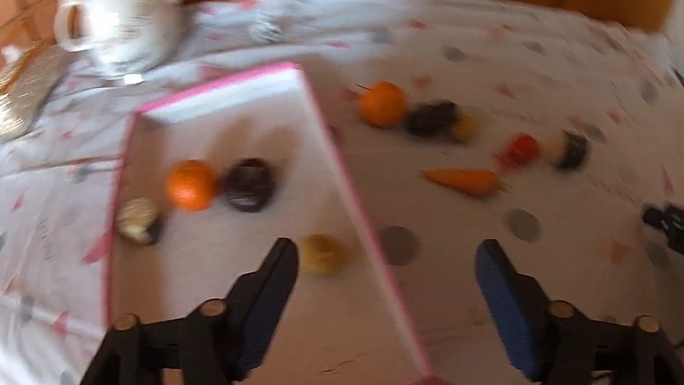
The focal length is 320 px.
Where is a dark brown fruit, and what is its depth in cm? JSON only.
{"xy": [249, 184], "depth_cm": 21.6}
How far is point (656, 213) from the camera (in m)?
0.219
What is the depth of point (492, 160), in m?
0.285
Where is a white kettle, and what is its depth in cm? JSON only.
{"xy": [126, 30], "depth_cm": 29.9}
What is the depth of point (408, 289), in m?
0.198
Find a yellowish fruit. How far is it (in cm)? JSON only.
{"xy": [326, 254], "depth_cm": 18.6}
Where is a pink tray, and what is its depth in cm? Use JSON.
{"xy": [368, 233], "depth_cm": 18.9}
